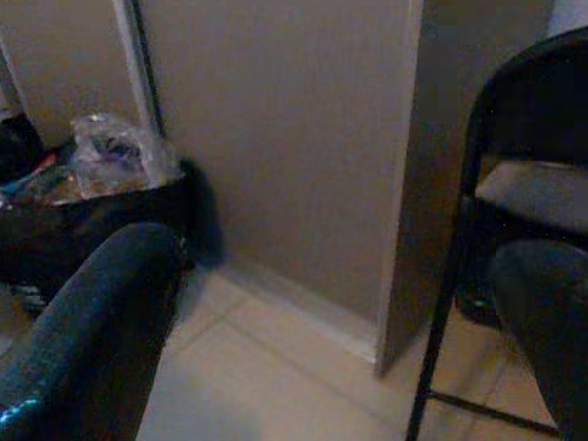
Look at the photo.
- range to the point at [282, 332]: 105 cm
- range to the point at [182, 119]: 105 cm
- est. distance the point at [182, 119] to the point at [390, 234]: 53 cm
